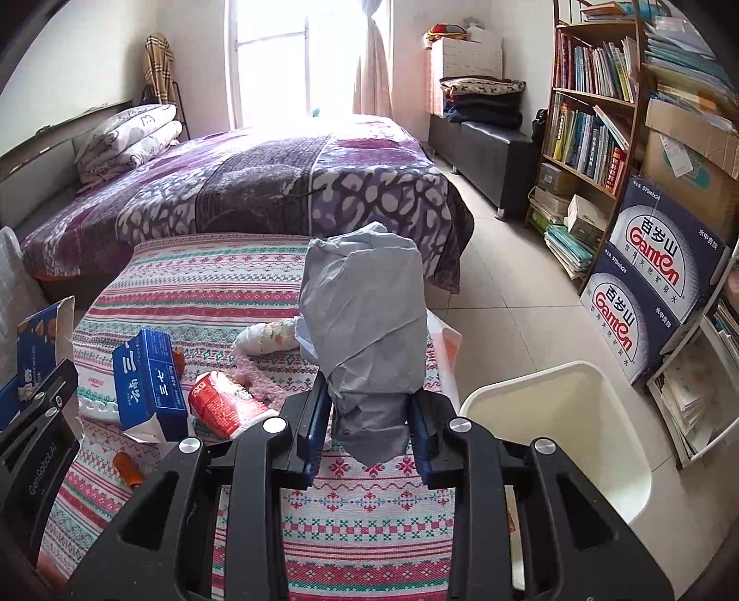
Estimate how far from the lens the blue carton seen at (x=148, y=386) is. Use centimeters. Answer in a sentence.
The depth of the blue carton seen at (x=148, y=386) is 20.2 centimeters.

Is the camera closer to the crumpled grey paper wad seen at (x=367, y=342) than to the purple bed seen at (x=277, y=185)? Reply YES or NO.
YES

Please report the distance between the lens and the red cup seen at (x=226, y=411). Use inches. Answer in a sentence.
The camera sees the red cup seen at (x=226, y=411) at a depth of 7.8 inches.

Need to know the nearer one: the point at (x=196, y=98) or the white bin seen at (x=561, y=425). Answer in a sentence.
Comparing the point at (x=196, y=98) with the white bin seen at (x=561, y=425), the nearer to the camera is the white bin seen at (x=561, y=425).

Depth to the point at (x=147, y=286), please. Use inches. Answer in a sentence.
The point at (x=147, y=286) has a depth from the camera of 14.6 inches.

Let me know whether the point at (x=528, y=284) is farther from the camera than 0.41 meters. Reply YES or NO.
YES

